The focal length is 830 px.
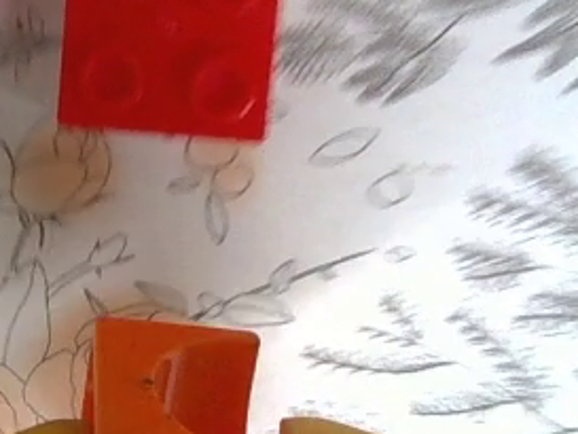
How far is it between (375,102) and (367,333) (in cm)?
4.1

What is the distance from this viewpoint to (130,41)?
11.7cm

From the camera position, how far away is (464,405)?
0.523ft

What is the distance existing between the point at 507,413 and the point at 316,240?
49mm

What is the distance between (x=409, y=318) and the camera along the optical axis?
6.08 inches

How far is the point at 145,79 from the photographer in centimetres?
11.8

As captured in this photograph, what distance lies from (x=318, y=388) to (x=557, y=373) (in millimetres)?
44

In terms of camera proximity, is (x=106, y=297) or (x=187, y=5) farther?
(x=106, y=297)

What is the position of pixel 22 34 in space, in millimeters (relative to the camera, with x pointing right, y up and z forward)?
(-45, 31, 132)

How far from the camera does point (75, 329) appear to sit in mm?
144

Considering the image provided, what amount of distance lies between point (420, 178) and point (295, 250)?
0.083ft

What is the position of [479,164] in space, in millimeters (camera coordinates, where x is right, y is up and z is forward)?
(33, 10, 151)

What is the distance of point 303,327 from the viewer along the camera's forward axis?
0.496 feet

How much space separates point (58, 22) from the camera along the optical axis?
0.437 ft

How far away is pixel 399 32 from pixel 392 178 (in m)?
0.025

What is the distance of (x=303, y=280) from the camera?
0.491ft

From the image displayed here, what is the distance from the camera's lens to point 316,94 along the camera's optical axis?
0.143 meters

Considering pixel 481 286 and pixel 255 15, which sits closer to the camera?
pixel 255 15

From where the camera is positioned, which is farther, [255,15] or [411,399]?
[411,399]

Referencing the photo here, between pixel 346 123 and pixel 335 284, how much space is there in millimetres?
29

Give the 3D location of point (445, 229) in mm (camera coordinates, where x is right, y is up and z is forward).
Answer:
(27, -2, 152)
